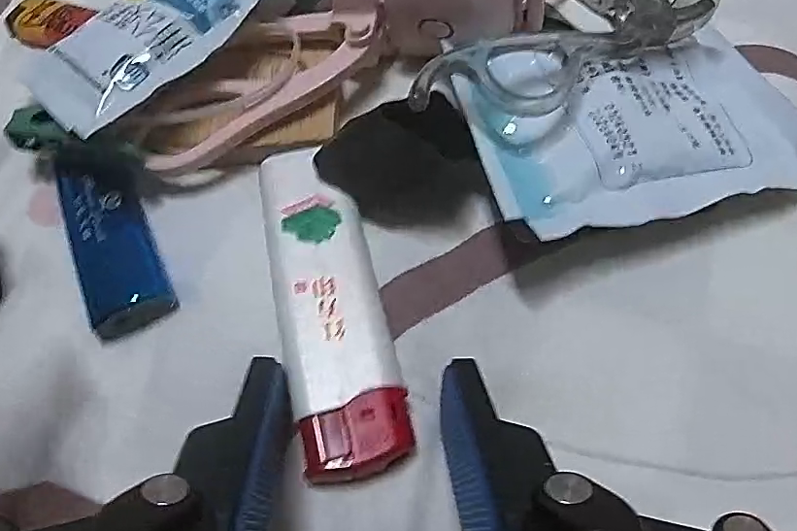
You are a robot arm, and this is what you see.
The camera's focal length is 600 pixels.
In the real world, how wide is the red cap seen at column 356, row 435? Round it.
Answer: 2 cm.
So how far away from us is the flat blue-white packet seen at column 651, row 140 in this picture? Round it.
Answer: 13 cm.
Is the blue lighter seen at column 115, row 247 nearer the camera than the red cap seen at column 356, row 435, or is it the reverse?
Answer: The red cap.
